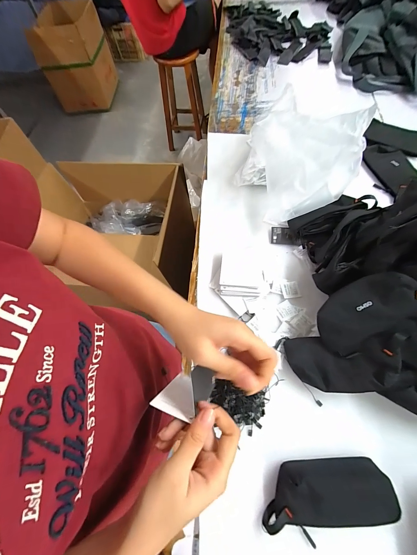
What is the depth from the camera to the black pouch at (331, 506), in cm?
38.6
